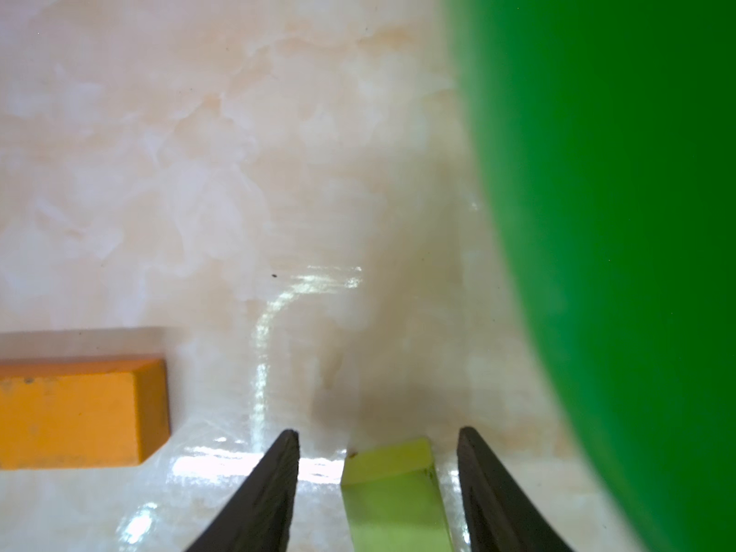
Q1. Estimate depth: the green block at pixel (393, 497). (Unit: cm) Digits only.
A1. 9.2

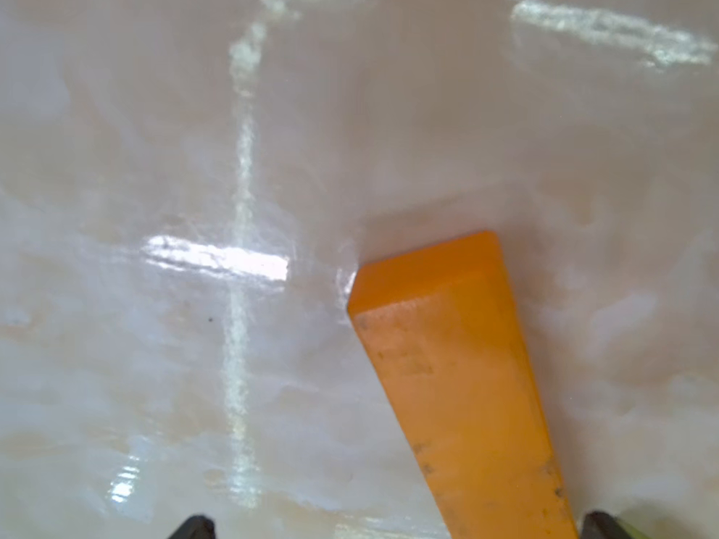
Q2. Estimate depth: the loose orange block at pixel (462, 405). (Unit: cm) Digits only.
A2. 9.4

